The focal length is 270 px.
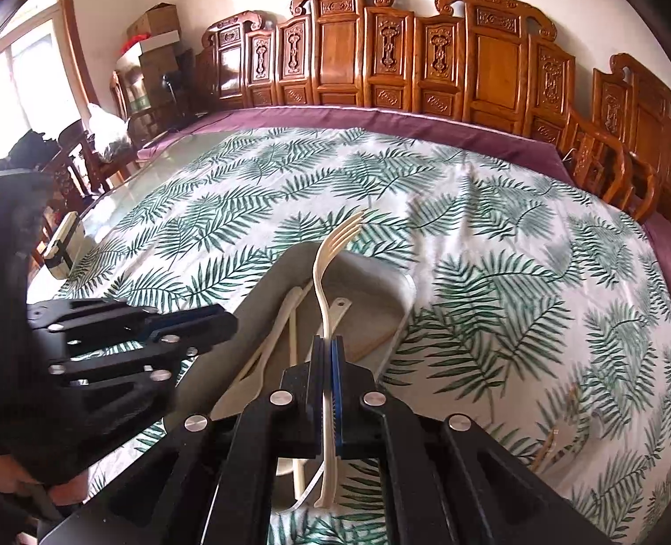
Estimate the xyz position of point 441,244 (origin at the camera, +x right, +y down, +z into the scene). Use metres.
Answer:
(0.128, -0.034, 0.309)

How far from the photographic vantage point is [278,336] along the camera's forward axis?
0.238 m

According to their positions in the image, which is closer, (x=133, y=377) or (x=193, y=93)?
(x=133, y=377)

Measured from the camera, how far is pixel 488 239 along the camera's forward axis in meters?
0.309

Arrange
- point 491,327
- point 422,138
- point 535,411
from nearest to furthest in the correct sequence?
point 535,411 → point 491,327 → point 422,138

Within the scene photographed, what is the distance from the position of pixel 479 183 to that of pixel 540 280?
0.674 ft

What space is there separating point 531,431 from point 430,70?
1.209 metres

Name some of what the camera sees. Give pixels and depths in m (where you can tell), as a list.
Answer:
- fork [320,271]
- tray [373,280]: 0.242 m
- tabletop [506,226]: 0.322 m

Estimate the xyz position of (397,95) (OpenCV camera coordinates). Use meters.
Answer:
(0.274, -0.768, 0.976)

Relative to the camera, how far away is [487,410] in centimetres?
18.2

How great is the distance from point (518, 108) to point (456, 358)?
110.7 cm

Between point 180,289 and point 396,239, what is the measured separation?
272 mm

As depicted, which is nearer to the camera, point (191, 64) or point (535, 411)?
point (535, 411)

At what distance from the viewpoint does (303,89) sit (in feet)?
3.714

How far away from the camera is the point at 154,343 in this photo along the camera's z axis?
109mm

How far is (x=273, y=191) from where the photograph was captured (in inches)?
16.42

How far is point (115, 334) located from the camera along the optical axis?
11.4 centimetres

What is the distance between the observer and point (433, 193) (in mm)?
377
